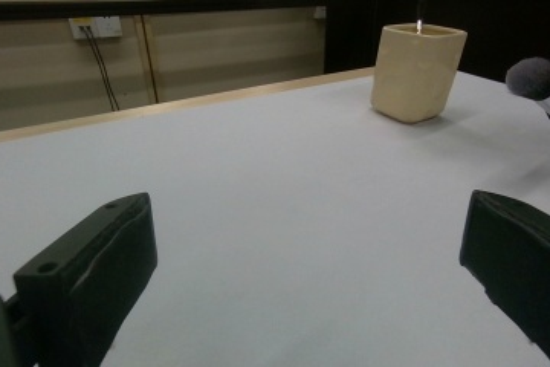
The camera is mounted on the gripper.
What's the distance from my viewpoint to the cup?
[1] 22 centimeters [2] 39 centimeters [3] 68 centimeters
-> [2] 39 centimeters
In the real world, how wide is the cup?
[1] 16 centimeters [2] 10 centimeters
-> [2] 10 centimeters
